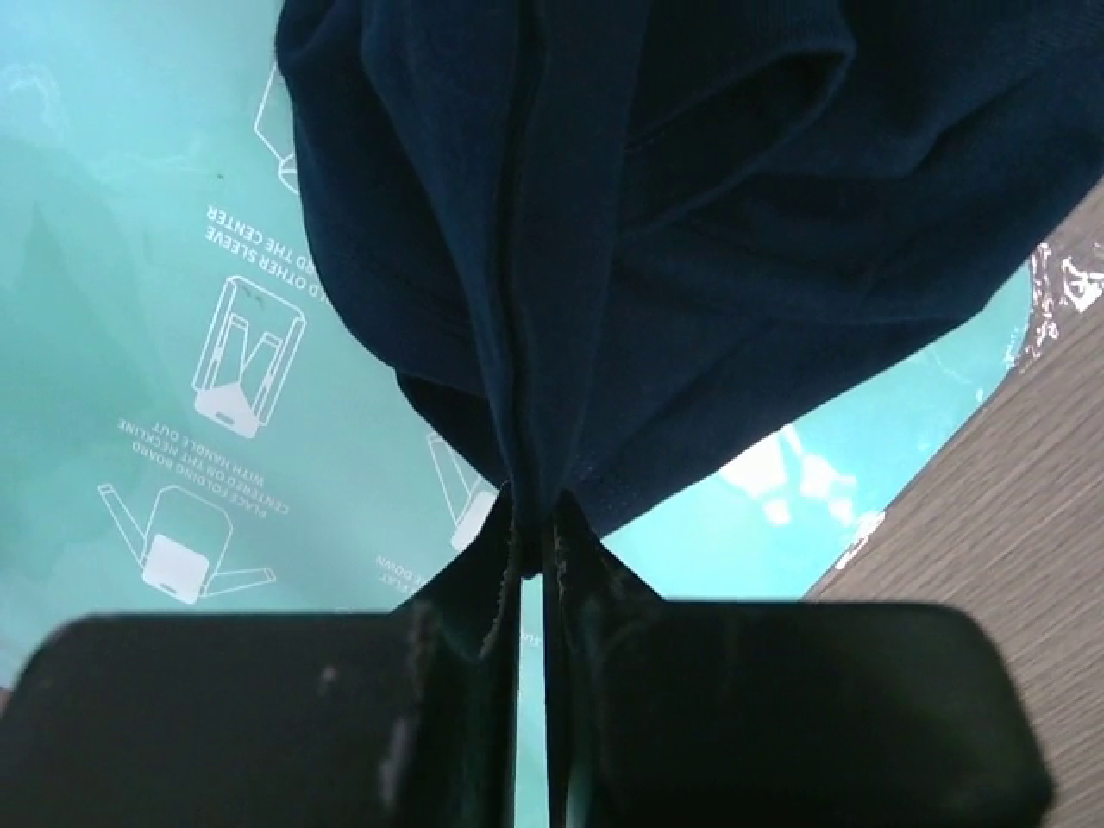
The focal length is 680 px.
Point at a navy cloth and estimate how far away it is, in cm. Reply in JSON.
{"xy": [627, 232], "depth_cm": 12.7}
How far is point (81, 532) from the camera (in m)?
0.216
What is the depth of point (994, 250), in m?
0.118
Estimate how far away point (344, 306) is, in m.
0.152
